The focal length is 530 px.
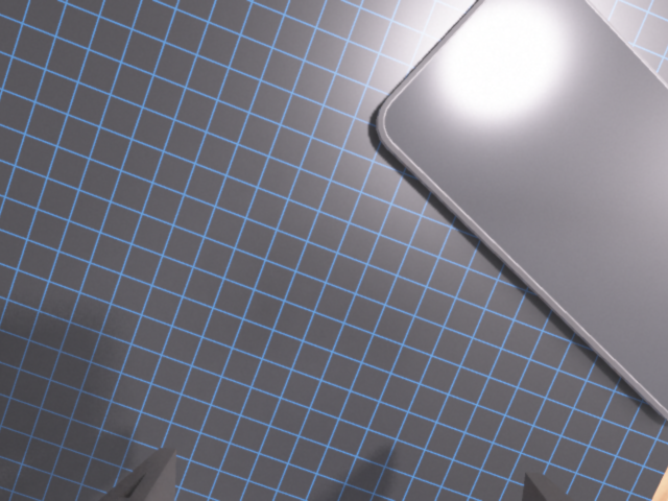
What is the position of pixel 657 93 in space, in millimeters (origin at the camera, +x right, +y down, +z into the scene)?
(105, -51, 174)

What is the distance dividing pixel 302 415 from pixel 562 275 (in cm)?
10.3

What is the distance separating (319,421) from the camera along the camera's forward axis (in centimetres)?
19.1

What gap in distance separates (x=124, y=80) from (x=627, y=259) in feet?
0.586

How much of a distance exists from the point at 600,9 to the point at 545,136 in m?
0.047

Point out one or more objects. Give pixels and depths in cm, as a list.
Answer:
- phone [595, 194]: 17.7 cm

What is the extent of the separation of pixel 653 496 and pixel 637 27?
169 mm

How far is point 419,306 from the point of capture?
0.187 meters

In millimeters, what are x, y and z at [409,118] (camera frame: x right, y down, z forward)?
(24, -43, 171)

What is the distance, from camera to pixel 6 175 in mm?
176

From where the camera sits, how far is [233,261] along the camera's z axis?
7.19 inches

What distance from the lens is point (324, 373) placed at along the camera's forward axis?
0.619 ft

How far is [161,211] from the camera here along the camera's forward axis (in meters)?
0.179

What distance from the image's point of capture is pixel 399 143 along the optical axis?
0.172 meters

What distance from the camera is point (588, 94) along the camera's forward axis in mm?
173
